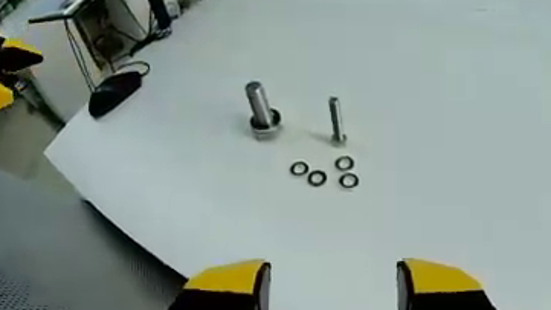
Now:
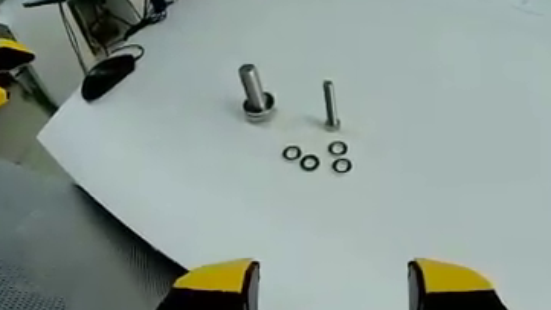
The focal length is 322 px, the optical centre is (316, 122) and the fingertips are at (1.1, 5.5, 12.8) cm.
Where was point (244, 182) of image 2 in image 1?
[252, 198]
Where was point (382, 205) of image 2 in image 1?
[387, 219]
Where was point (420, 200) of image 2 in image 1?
[425, 213]
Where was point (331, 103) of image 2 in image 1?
[338, 118]
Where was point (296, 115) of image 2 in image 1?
[303, 131]
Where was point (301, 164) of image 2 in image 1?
[308, 180]
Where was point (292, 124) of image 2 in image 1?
[299, 140]
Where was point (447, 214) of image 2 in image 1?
[451, 226]
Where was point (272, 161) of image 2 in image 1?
[279, 176]
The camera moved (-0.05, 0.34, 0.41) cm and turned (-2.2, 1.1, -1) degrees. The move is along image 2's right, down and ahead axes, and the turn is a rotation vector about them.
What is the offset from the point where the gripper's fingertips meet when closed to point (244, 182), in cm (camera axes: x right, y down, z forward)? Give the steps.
In image 1: (252, 198)
Lens distortion: small
Without the rotation = (252, 198) rotated by (2.2, -1.1, 1) degrees = (245, 184)
Disparity in y = 184 − 182 = 2 px, too small to triangulate
Depth by eye ≈ 31.0 cm
Right of the camera ≈ -7.2 cm
Down from the camera ≈ 6.0 cm
Offset = (right, down, depth) − fingertips = (-7.2, 6.0, 31.0) − (1.1, 5.5, 12.8) = (-8.3, 0.5, 18.2) cm
Between the fingers? no
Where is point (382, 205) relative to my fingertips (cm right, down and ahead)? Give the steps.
In image 1: (387, 219)
Lens distortion: small
Without the rotation = (387, 219) rotated by (2.2, -1.1, 1) degrees = (378, 206)
Disparity in x = 378 − 382 = -4 px, too small to triangulate
Depth by eye ≈ 27.6 cm
Right of the camera ≈ 5.8 cm
Down from the camera ≈ 7.4 cm
Offset = (right, down, depth) − fingertips = (5.8, 7.4, 27.6) − (1.1, 5.5, 12.8) = (4.7, 1.9, 14.8) cm
Between the fingers? no
